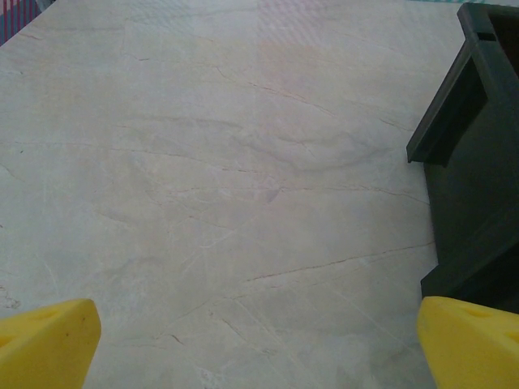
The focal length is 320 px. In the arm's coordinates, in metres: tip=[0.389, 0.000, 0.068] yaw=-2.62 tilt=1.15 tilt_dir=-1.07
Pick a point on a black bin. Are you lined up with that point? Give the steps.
Black bin: at (465, 138)
Spot straight below the gripper: (253, 358)
Offset right in the image ≈ 0.102 m
Offset up in the image ≈ 0.085 m
Image right, in the arm's axes = (cos(yaw), sin(yaw)) = (cos(-2.62), sin(-2.62)) = (-0.867, -0.498)
Image up, in the arm's axes = (-sin(yaw), cos(yaw)) = (0.498, -0.867)
Move = offset right × image right + offset up × image up = 0.102 × (-0.867, -0.498) + 0.085 × (0.498, -0.867) = (-0.046, -0.124) m
Goal = tip + move = (0.389, 0.000) + (-0.046, -0.124) = (0.343, -0.124) m
Length of the move = √((-0.046)² + (-0.124)²) = 0.132 m
Lined up (within 0.02 m)? 0.132 ≥ 0.02, so no
